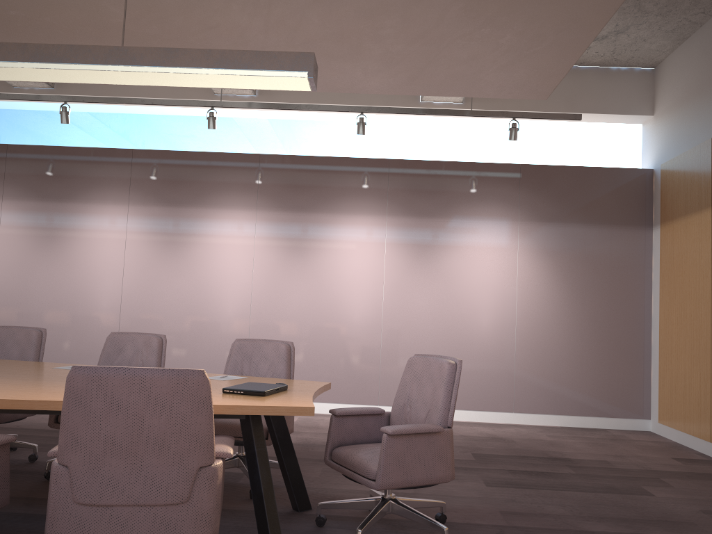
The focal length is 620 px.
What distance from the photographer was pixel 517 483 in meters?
4.48

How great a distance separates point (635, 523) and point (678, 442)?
3165mm

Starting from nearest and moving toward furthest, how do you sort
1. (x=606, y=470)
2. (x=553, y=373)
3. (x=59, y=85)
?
1. (x=606, y=470)
2. (x=553, y=373)
3. (x=59, y=85)

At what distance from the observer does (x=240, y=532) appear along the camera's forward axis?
3.23 meters

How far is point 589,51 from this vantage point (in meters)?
6.98

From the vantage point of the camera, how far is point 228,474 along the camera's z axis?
4.35 meters

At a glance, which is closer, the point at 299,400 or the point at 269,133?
the point at 299,400

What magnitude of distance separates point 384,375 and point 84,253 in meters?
3.87

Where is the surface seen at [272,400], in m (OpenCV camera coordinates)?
(-0.39, 0.62, 2.85)

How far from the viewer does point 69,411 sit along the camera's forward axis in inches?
83.6

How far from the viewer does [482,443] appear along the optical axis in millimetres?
5853

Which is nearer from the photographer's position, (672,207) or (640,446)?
(640,446)

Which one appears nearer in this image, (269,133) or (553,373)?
(553,373)

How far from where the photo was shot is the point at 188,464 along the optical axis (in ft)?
7.17

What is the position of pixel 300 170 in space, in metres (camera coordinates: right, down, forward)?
(-0.67, -1.16, 7.40)

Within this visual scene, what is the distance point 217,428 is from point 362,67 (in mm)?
2899

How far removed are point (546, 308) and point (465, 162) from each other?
77.1 inches

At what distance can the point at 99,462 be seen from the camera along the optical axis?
6.94ft

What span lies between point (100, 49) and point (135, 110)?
191 inches

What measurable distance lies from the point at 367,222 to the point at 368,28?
3.34 m

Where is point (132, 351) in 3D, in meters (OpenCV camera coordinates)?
(-1.65, 0.62, 4.56)

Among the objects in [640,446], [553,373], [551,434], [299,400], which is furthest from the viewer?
[553,373]

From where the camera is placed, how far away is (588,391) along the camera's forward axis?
709 centimetres
